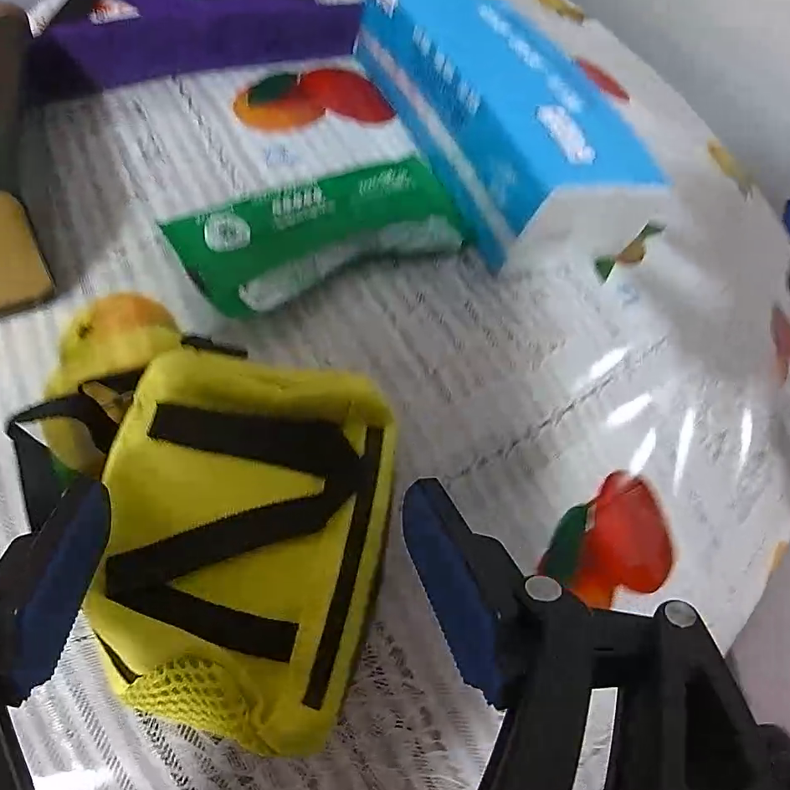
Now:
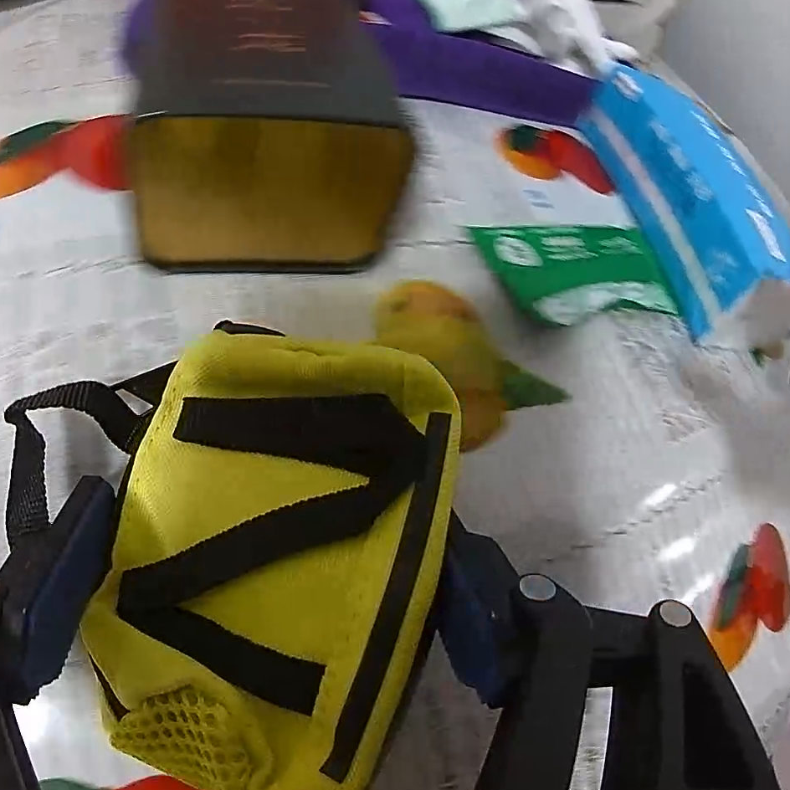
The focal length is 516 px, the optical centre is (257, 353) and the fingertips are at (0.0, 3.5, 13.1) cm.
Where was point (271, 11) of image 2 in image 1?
out of view
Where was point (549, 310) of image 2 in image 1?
[249, 296]
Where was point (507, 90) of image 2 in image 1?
[257, 41]
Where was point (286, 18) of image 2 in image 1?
out of view
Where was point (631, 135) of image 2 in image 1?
[396, 53]
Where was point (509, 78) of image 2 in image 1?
[255, 28]
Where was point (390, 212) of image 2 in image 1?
[44, 245]
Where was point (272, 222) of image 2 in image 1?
out of view
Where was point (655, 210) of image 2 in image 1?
[431, 130]
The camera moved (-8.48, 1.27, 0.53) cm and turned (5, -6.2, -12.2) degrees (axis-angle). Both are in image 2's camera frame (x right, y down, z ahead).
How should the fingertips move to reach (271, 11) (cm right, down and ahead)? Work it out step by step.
In image 1: out of view, so can't triangulate
Estimated depth ≈ 14.5 cm
Right of the camera ≈ 0.5 cm
Down from the camera ≈ -11.5 cm
From the fingertips = (right, down, depth) - fingertips = (0.5, -11.5, 14.5) - (0.0, 3.5, 13.1) = (0.5, -15.0, 1.4) cm
Between the fingers? no
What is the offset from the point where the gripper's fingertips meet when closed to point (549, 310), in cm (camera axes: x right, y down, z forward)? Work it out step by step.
In image 1: (249, 296)
Lens distortion: too large to triangulate
Estimated depth ≈ 16.0 cm
Right of the camera ≈ 10.3 cm
Down from the camera ≈ -1.5 cm
From the fingertips = (right, down, depth) - fingertips = (10.3, -1.5, 16.0) - (0.0, 3.5, 13.1) = (10.3, -5.0, 2.9) cm
Between the fingers? no
